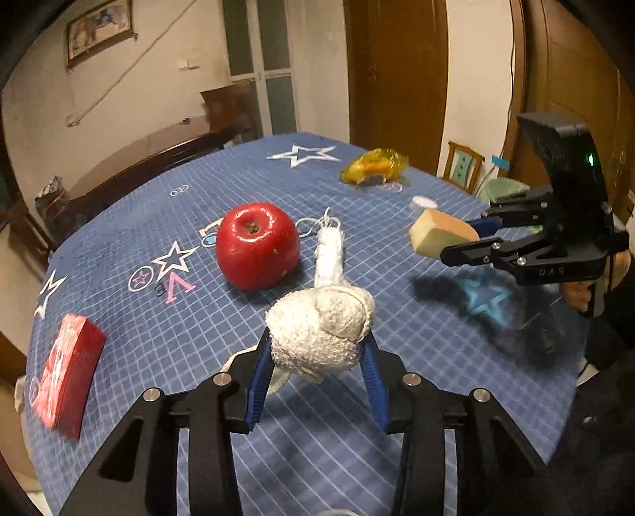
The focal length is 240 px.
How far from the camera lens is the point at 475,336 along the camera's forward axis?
17.0 centimetres

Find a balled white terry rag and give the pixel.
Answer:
[320, 331]

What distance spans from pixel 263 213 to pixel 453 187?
33.0 cm

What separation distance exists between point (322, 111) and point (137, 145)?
1636 millimetres

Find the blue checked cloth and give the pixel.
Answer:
(167, 222)

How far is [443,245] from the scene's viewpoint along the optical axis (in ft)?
0.564

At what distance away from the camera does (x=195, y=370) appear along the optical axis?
164 mm

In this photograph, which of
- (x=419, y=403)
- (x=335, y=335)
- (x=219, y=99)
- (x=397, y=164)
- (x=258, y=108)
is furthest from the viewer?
(x=258, y=108)

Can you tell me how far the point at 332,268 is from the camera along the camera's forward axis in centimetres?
21.2

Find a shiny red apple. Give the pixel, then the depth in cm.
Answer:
(257, 244), 18.5 cm

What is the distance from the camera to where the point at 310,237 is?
0.270m

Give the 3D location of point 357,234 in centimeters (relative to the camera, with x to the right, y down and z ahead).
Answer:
(4.5, -4.1, 27.1)

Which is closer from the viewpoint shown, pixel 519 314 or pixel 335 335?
pixel 335 335

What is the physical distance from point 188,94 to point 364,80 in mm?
1410

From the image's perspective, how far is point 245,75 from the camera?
1541mm

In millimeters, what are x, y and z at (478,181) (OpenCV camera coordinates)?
(958, -528, 1149)

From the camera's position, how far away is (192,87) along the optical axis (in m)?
1.321

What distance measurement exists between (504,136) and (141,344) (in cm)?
156.3

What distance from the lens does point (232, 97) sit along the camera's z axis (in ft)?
4.693

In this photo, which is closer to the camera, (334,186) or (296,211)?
(296,211)

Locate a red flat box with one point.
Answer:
[65, 376]
